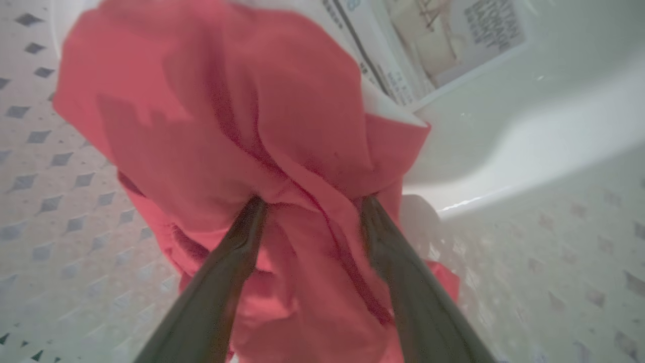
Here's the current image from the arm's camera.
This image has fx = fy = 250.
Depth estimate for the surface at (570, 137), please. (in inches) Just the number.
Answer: 4.1
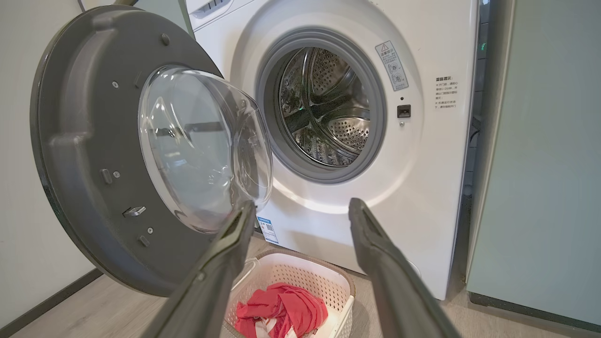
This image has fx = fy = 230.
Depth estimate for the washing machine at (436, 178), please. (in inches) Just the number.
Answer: 16.2
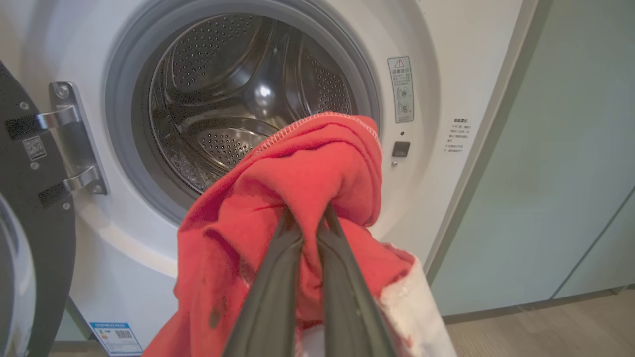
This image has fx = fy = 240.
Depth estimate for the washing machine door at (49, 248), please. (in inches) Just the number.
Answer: 9.7
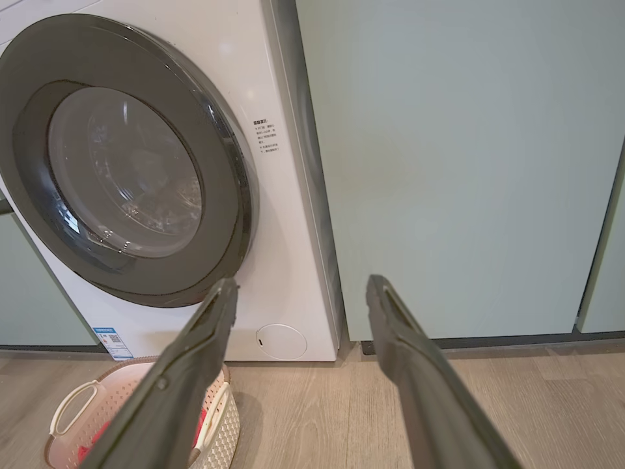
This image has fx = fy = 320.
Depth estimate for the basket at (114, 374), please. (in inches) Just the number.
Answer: 23.9
